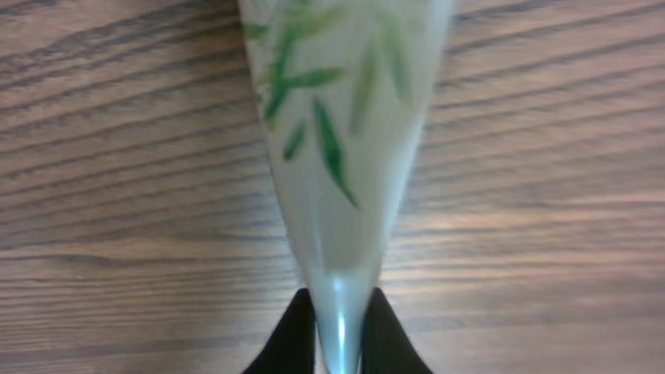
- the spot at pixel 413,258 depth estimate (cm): 15.5
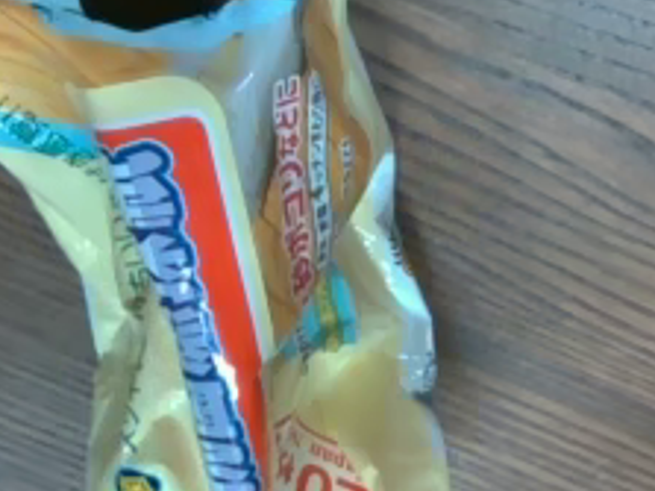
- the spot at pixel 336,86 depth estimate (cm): 19.4
